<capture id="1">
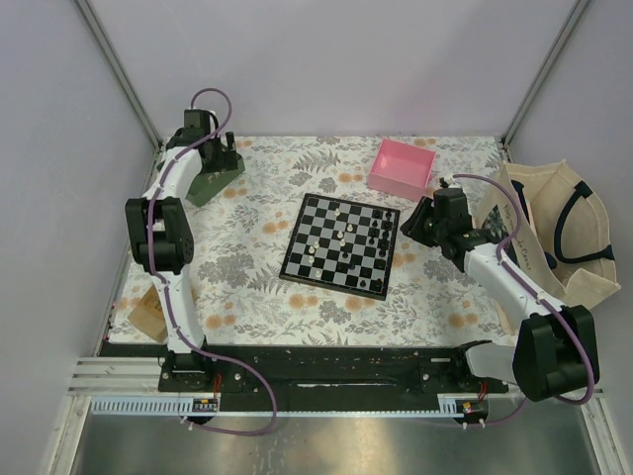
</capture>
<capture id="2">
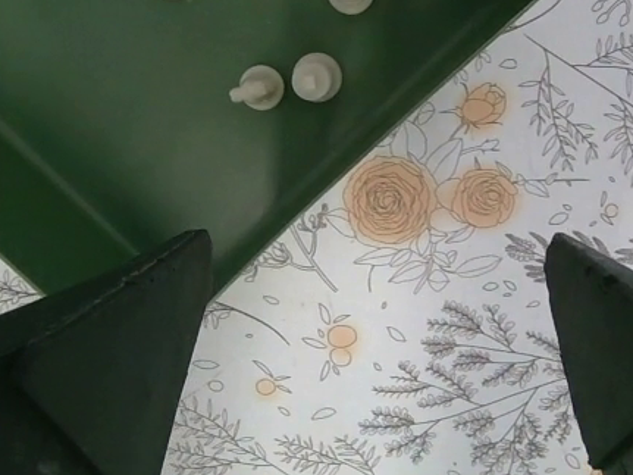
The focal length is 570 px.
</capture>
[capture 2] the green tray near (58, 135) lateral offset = Left: 13.4 cm
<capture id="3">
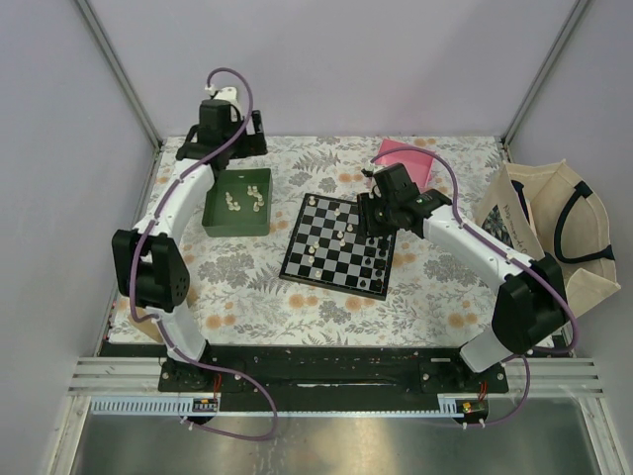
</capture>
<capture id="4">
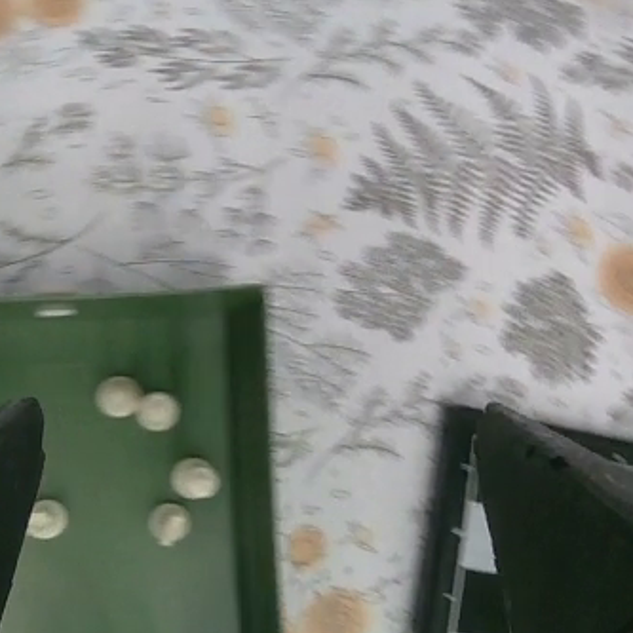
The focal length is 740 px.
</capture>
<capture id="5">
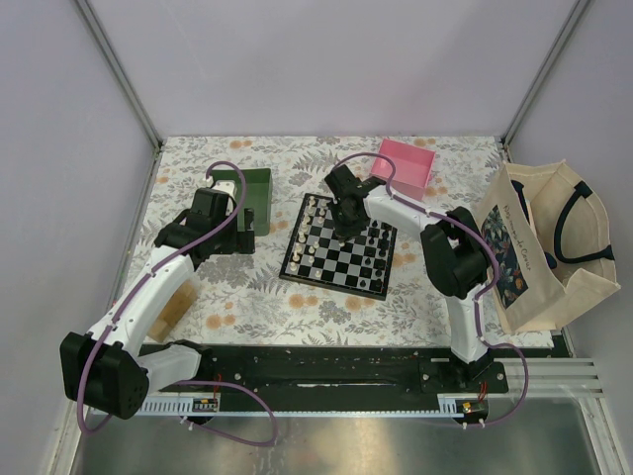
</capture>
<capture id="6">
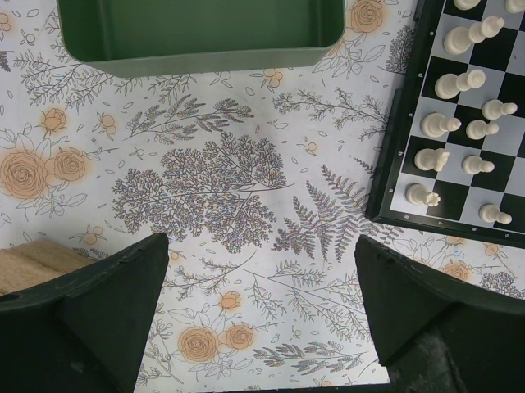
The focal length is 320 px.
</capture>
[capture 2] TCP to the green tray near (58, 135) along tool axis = 8.1 cm
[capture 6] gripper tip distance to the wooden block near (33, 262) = 19.9 cm
